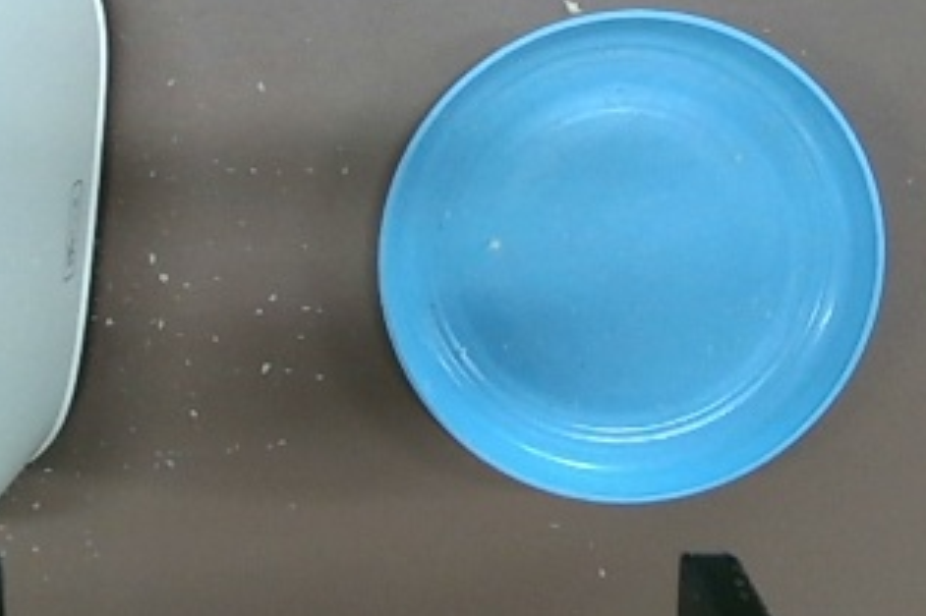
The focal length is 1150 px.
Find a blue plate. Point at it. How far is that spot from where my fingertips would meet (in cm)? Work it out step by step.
Where the fingertips would meet: at (345, 577), depth ~ 16.4 cm
Blue plate: at (632, 228), depth ~ 46.5 cm
Forward = object depth - fingertip depth = 46.5 - 16.4 = 30.1 cm
Right of the fingertips ~ 9.8 cm
Down from the fingertips ~ -2.9 cm
Straight-line distance = sqrt(forward**2 + right**2 + down**2) = sqrt(30.1**2 + 9.8**2 + (-2.9)**2) = 31.8 cm
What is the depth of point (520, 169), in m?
0.459
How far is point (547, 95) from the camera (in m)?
0.454
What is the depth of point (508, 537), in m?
0.490
